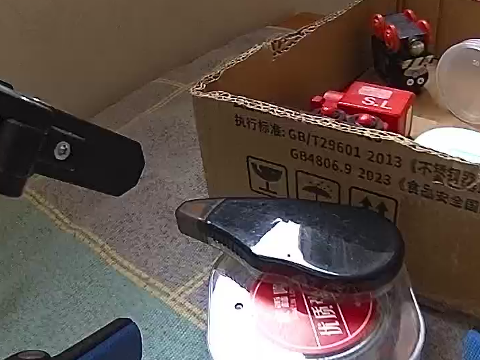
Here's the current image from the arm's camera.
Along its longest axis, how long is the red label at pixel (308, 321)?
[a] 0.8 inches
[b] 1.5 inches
[b]
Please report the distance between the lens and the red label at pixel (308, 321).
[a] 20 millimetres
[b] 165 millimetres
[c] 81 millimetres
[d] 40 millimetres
[b]
